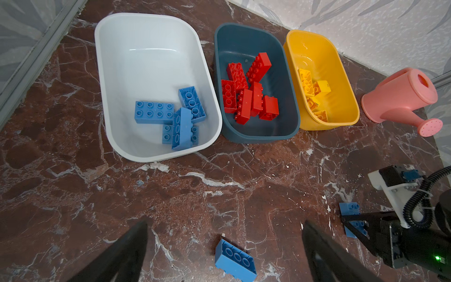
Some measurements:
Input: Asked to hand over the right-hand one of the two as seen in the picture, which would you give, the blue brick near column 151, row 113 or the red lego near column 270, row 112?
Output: the red lego
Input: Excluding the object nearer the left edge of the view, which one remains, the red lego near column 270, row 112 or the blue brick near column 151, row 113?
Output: the red lego
